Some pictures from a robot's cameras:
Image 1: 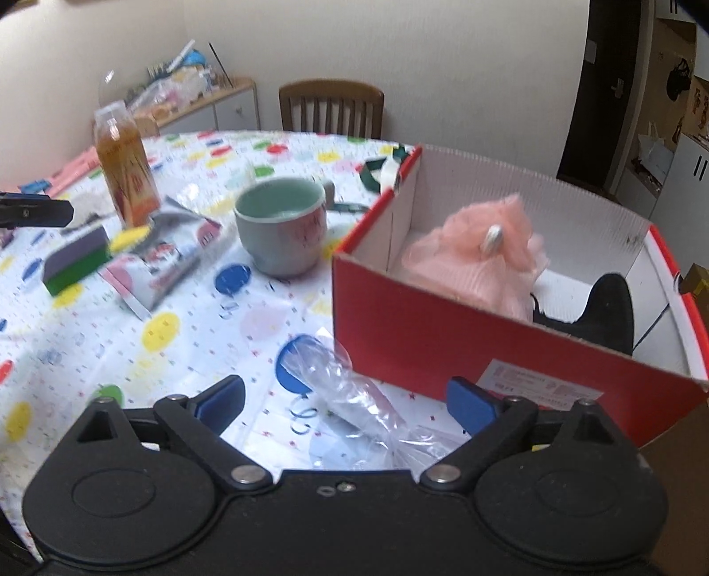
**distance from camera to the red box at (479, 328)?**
15.0 cm

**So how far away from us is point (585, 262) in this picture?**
28.9 cm

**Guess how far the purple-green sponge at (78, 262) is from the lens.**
29.7 cm

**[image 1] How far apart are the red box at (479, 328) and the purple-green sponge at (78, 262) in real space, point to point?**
42.1 cm

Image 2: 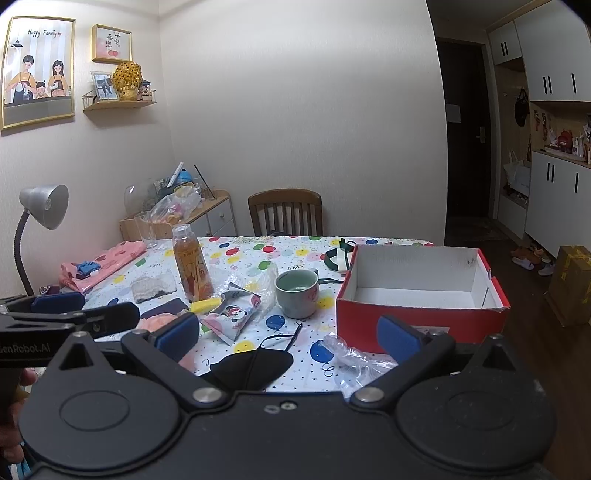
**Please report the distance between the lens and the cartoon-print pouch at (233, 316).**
50.5 cm

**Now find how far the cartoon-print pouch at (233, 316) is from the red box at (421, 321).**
33.3 cm

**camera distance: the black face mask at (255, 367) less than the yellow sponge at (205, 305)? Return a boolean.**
true

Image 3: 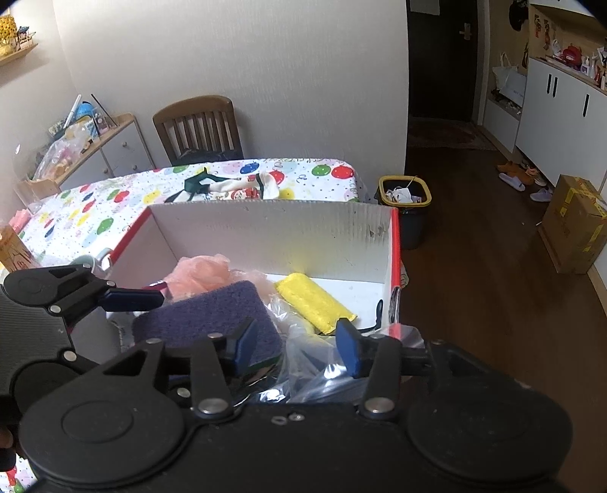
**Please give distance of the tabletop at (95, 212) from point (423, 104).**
267.1 cm

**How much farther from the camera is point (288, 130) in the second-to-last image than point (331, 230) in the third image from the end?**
98.5 cm

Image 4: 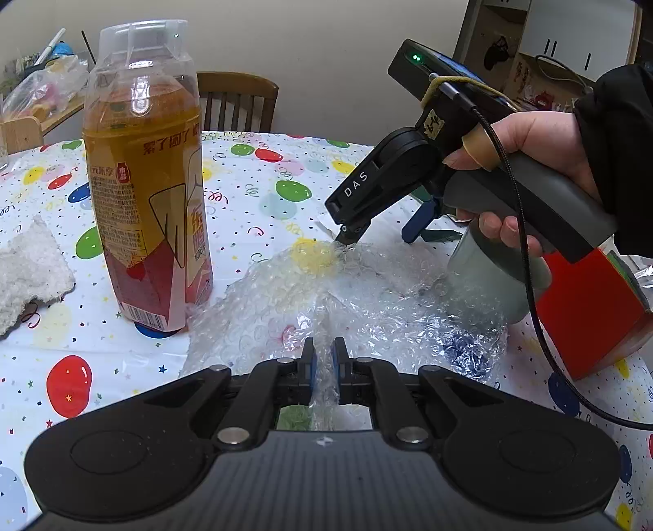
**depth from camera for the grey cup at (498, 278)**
18.6 cm

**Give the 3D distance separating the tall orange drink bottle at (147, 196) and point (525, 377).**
29.0 cm

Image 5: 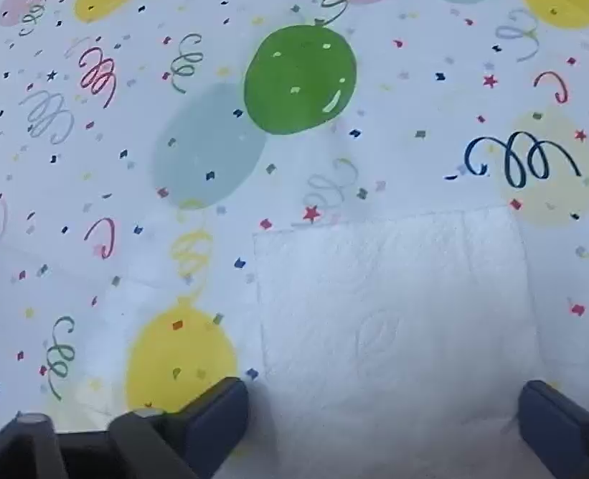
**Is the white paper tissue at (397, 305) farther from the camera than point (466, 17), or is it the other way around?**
point (466, 17)

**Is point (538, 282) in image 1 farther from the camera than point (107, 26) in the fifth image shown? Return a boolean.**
true

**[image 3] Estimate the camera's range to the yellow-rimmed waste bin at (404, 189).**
116.4 cm

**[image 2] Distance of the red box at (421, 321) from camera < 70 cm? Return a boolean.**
true

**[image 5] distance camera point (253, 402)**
15.6 cm

